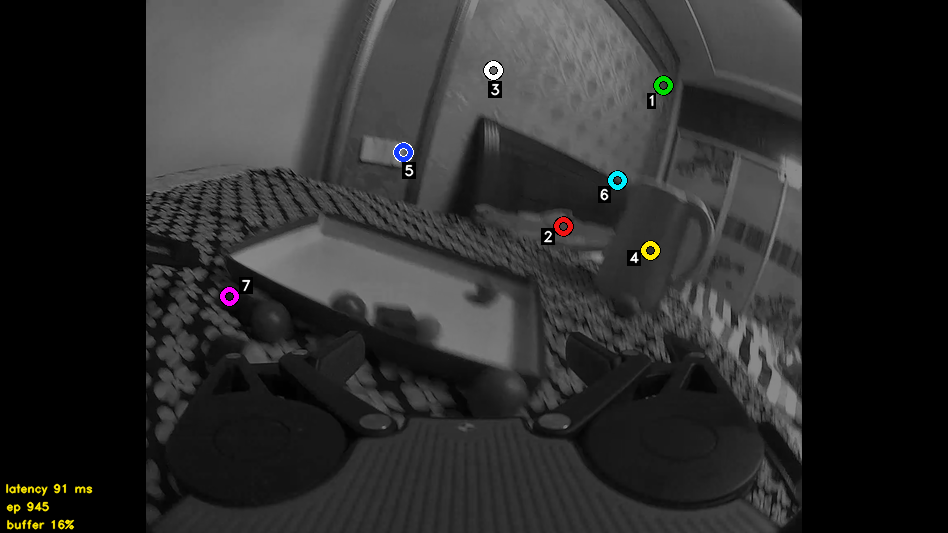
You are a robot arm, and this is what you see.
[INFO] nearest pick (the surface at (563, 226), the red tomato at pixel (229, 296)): The red tomato at pixel (229, 296).
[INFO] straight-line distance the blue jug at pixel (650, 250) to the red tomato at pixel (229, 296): 0.608 metres.
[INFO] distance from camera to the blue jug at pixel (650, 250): 0.478 metres.
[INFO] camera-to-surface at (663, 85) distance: 2.149 metres.
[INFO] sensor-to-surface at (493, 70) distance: 1.229 metres.
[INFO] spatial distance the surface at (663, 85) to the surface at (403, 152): 2.720 metres.
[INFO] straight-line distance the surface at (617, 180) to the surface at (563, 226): 1.143 metres.
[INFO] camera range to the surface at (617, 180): 2.216 metres.
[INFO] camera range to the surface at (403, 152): 1.130 metres.
